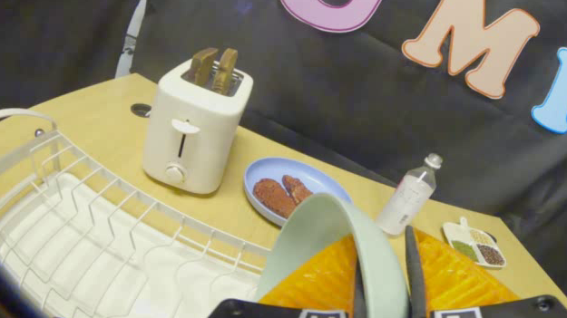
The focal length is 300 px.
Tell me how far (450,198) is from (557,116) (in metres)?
0.474

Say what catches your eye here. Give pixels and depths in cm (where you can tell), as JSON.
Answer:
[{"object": "table", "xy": [102, 130]}, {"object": "small tray", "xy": [475, 245], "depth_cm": 52.4}, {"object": "rack", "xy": [102, 248]}, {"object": "plate", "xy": [386, 309], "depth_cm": 8.1}, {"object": "blue dish", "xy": [283, 176], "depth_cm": 56.6}]

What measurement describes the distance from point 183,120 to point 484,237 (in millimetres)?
669

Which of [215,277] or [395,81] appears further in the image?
[395,81]

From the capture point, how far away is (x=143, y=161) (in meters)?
0.434

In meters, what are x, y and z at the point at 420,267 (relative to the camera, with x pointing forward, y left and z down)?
(0.096, -0.046, 0.049)

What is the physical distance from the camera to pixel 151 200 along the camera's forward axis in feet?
1.064

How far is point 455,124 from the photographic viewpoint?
0.709 m

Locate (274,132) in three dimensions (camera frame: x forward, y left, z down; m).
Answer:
(0.822, 0.026, -0.081)

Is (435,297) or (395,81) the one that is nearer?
(435,297)

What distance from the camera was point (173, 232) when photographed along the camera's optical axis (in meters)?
0.377

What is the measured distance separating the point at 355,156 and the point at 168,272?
2.048ft

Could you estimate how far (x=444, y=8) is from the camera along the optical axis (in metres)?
0.590

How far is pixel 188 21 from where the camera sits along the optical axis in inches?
28.62

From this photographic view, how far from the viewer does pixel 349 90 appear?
2.400ft

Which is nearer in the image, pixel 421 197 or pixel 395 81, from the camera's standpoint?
pixel 421 197

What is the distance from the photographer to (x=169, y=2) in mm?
709

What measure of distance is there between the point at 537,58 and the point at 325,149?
27.97 inches
